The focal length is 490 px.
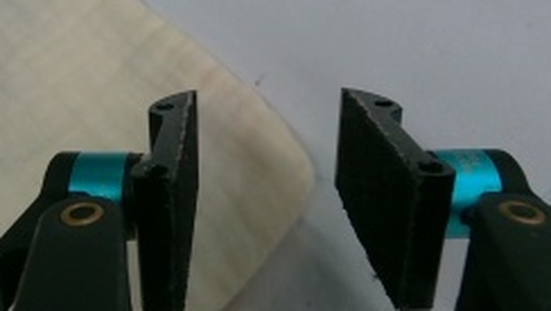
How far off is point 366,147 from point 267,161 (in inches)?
1.71

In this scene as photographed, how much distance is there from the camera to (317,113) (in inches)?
5.26

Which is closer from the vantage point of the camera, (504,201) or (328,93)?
(504,201)

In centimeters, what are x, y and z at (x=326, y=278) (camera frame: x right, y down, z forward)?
(1.1, 2.8, 11.8)

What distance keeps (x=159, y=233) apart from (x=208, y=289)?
0.049 m

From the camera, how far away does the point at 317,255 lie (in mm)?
120

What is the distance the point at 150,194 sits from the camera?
0.233 feet

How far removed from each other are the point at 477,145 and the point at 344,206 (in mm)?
37

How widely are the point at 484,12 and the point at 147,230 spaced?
0.116 meters

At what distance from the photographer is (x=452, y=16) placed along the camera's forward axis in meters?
0.142

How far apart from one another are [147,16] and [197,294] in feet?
0.283

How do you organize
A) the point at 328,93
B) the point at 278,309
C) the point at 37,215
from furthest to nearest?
the point at 328,93, the point at 278,309, the point at 37,215

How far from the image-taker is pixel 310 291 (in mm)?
117

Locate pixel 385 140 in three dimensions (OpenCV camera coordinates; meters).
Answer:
(0.017, -0.003, 0.082)

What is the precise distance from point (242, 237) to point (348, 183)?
3.5cm

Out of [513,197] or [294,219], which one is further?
[294,219]

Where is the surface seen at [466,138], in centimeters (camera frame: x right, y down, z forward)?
(4.7, -0.5, 12.8)

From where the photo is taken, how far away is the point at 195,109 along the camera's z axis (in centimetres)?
10.0

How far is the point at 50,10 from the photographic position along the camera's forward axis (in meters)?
0.153

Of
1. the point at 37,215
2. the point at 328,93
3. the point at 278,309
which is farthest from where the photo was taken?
the point at 328,93

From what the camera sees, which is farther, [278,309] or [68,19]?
[68,19]

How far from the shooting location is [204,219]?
12.4cm

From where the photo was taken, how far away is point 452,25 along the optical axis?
0.463ft
